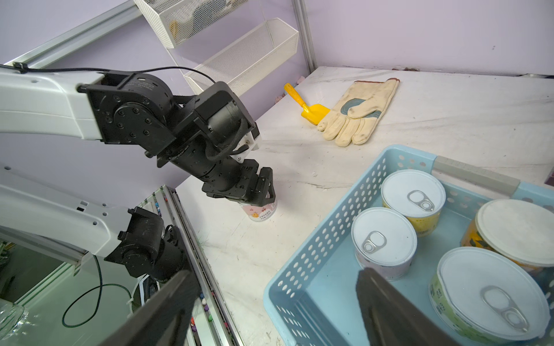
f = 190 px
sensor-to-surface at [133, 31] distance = 47 centimeters
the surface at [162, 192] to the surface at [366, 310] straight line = 69 centimeters
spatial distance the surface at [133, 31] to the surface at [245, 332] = 65 centimeters
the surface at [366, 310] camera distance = 9 centimeters
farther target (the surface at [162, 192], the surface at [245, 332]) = The surface at [162, 192]
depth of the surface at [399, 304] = 7 centimeters
